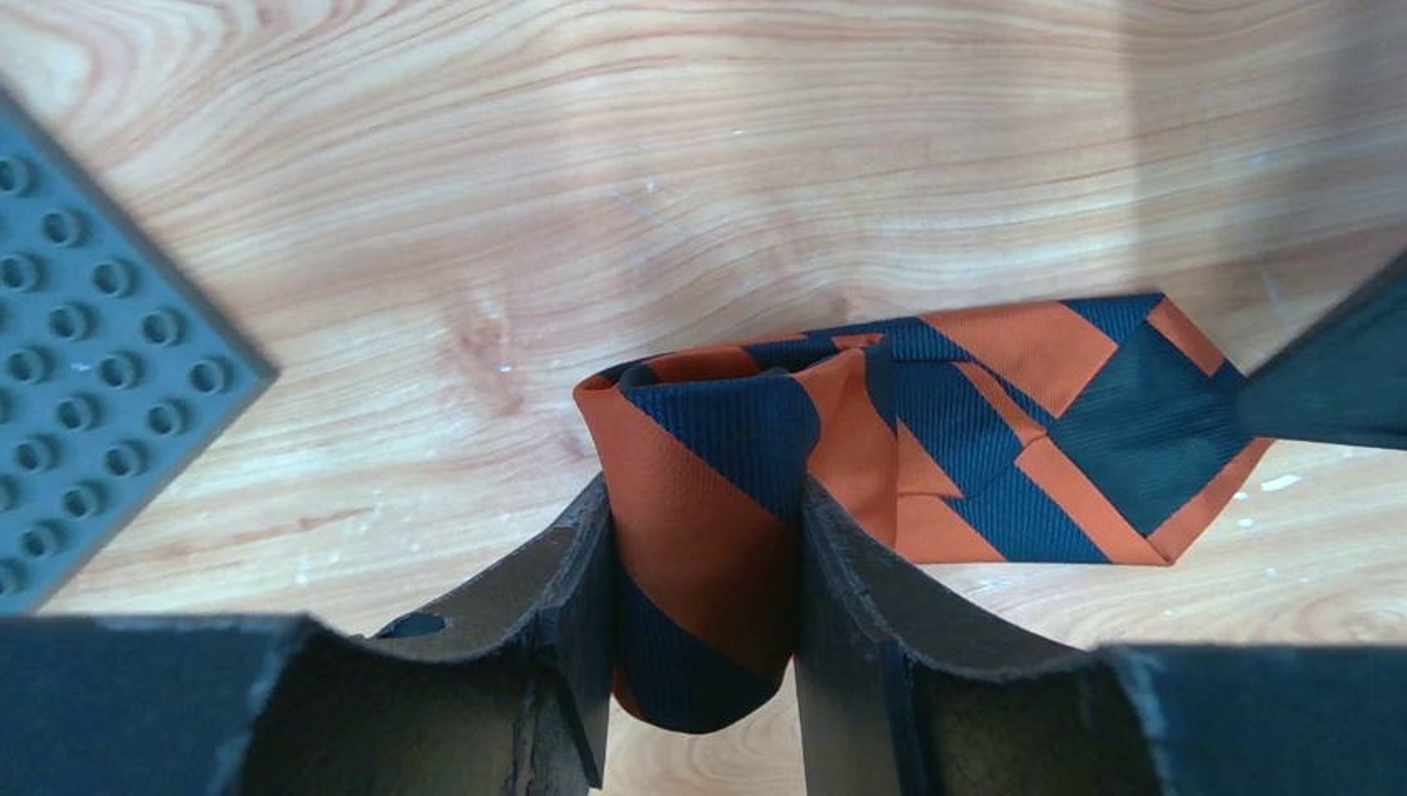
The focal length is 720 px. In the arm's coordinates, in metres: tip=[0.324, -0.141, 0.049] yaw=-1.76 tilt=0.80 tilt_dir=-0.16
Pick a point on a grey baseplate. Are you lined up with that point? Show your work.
Grey baseplate: pixel (133, 372)
Where the gripper would land, going straight down: (709, 488)
Error right in the image ≈ -0.142 m
Error up in the image ≈ 0.021 m
Image right, in the arm's axes = (cos(yaw), sin(yaw)) = (cos(-1.76), sin(-1.76)) = (-0.188, -0.982)
Image up, in the arm's axes = (-sin(yaw), cos(yaw)) = (0.982, -0.188)
Move = error right × image right + error up × image up = -0.142 × (-0.188, -0.982) + 0.021 × (0.982, -0.188) = (0.047, 0.135) m
Goal = tip + move = (0.324, -0.141) + (0.047, 0.135) = (0.371, -0.006) m
Length of the move = √(0.047² + 0.135²) = 0.143 m
Lined up (within 0.02 m)? 0.143 ≥ 0.02, so no
